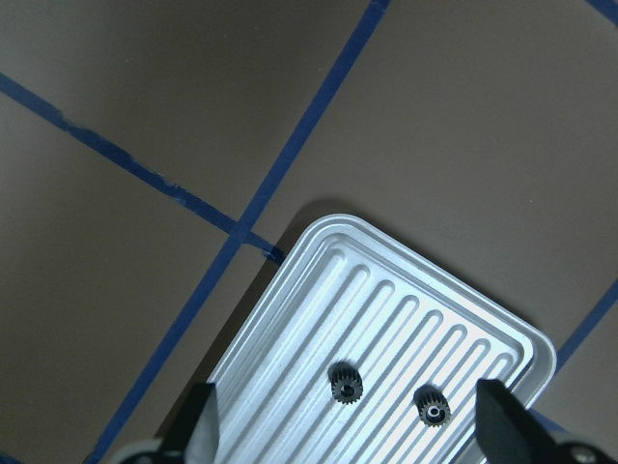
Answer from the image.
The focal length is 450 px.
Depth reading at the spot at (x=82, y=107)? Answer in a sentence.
From the viewpoint of this photo, the spot at (x=82, y=107) is 0.279 metres away.

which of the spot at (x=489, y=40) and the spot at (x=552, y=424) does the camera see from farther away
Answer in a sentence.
Of the spot at (x=489, y=40) and the spot at (x=552, y=424), the one with the larger depth is the spot at (x=552, y=424).

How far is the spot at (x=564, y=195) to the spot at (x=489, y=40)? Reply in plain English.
Straight-line distance, the spot at (x=564, y=195) to the spot at (x=489, y=40): 0.112 metres.

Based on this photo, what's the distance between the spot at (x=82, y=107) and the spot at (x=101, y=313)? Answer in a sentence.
The direct distance between the spot at (x=82, y=107) and the spot at (x=101, y=313) works out to 0.136 metres.

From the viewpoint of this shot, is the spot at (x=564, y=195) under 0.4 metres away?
yes

